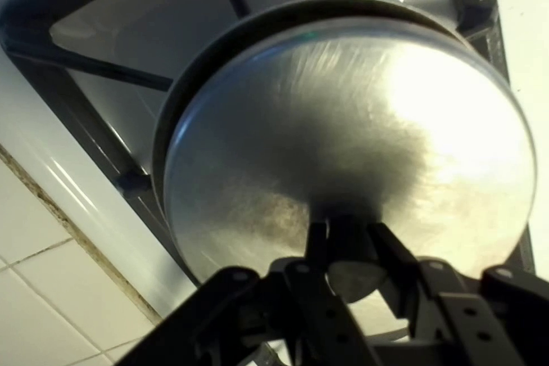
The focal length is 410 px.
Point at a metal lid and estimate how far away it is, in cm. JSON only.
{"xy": [355, 120], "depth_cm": 14.4}
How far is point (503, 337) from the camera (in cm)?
8.9
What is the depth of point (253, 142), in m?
0.151
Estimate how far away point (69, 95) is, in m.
0.254
